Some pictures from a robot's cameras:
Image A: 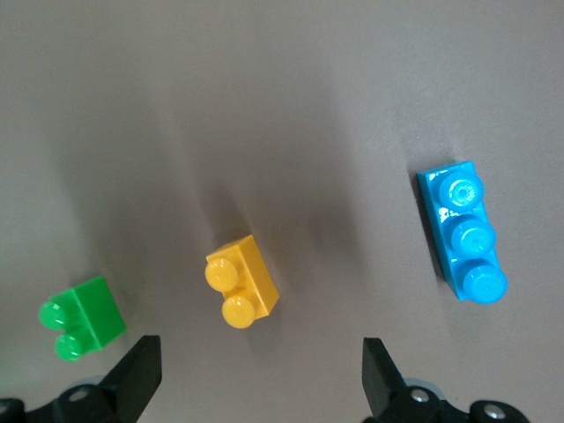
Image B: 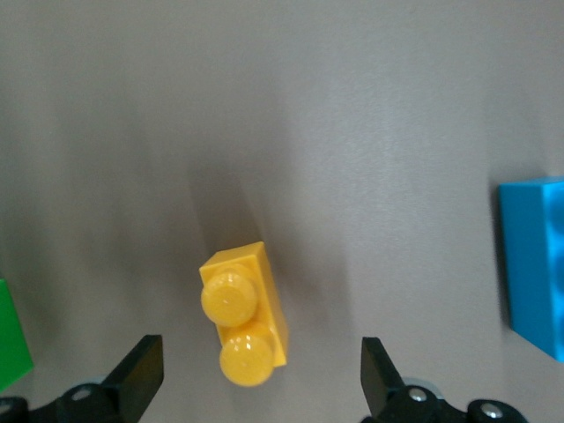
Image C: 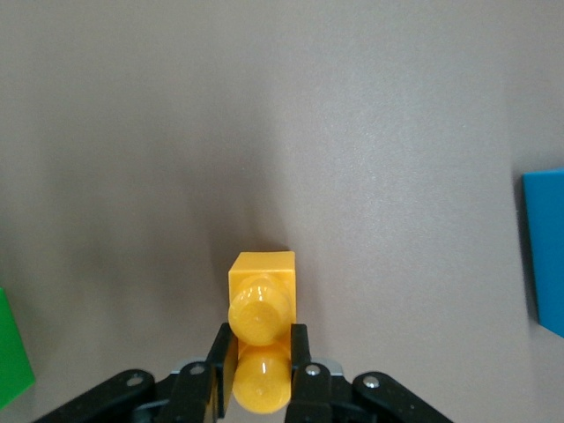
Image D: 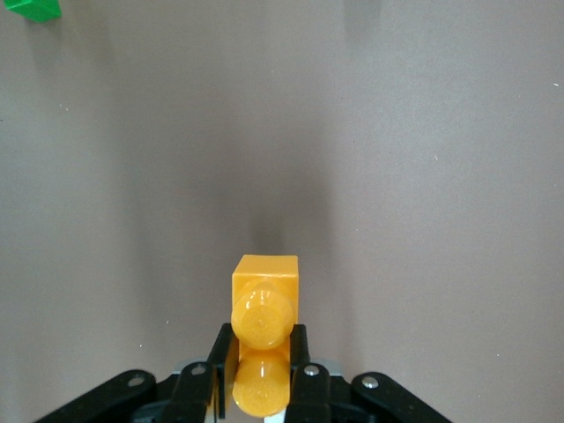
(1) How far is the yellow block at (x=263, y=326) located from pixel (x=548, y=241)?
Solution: 32.7 cm
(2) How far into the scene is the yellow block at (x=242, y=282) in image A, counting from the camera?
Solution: 26.9 cm
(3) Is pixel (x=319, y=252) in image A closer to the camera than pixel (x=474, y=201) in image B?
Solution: No
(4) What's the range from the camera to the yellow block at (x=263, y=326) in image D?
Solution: 13.5 cm
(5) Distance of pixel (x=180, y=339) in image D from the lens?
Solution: 43.1 cm
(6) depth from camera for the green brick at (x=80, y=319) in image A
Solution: 31.6 cm
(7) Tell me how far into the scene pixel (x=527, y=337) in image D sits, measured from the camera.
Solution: 35.1 cm
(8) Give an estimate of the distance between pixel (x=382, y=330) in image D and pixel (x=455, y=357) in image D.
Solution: 8.3 cm
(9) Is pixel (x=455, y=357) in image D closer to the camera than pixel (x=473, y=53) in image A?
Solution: No
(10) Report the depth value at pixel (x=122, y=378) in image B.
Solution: 11.5 cm
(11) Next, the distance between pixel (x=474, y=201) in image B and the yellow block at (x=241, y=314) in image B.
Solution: 14.8 cm
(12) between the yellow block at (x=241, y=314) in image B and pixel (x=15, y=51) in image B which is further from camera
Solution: Pixel (x=15, y=51) in image B
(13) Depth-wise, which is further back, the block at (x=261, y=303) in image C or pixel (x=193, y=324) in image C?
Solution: Pixel (x=193, y=324) in image C
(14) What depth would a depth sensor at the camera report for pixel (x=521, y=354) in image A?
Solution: 27.1 cm
